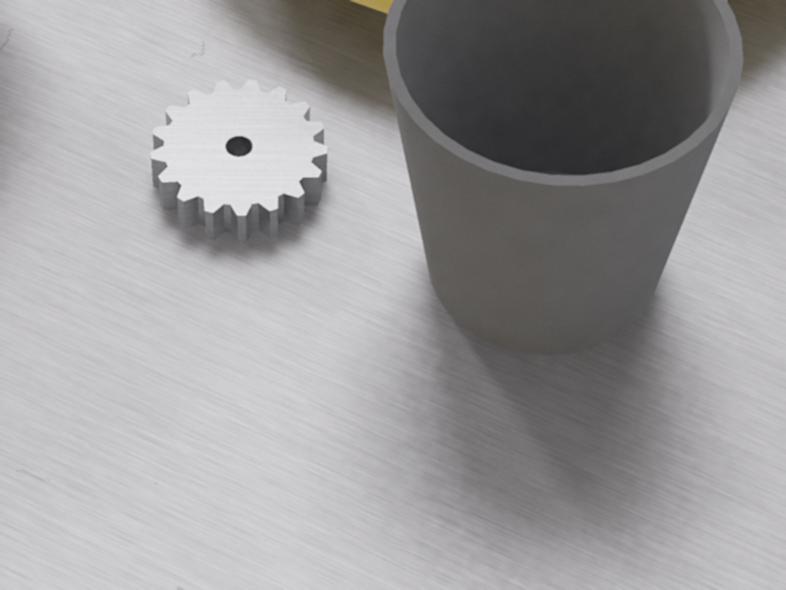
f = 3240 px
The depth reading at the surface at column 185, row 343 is 82 centimetres.
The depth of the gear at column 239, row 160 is 85 centimetres.
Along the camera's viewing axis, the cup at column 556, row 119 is 84 centimetres out.
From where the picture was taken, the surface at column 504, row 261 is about 79 centimetres away.
